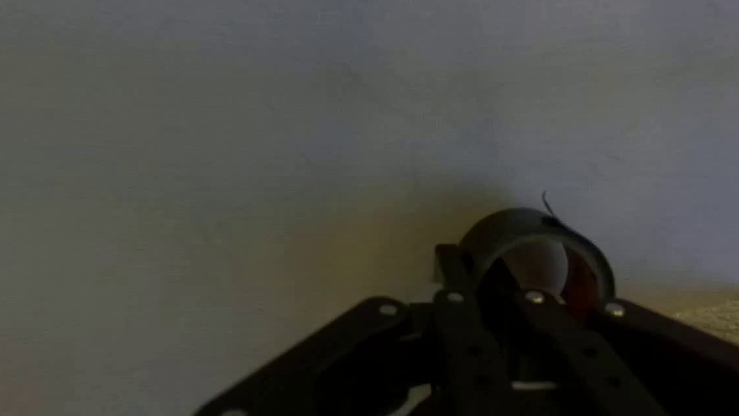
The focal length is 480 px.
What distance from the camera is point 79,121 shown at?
0.586 ft

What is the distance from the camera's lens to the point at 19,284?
19.4 cm

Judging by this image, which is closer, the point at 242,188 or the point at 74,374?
the point at 242,188

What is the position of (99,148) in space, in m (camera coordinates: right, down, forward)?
(-0.100, -0.022, 0.180)

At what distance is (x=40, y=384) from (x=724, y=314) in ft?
0.90

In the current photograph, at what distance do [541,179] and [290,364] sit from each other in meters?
0.12

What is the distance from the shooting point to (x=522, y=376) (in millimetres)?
122

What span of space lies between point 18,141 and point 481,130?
0.17 m

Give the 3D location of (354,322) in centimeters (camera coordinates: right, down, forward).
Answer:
(-0.3, 2.7, 11.5)

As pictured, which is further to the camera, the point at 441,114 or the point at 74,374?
the point at 74,374

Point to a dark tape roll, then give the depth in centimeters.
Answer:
(513,223), 16.3 centimeters

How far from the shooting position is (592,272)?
0.16 metres

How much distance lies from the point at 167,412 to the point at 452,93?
0.17 meters

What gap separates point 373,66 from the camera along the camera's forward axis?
16.8cm

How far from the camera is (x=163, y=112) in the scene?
17.6 cm

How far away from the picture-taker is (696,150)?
16.6cm

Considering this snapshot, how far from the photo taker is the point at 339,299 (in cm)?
18.7

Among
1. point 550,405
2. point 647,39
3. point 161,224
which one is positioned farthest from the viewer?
point 161,224
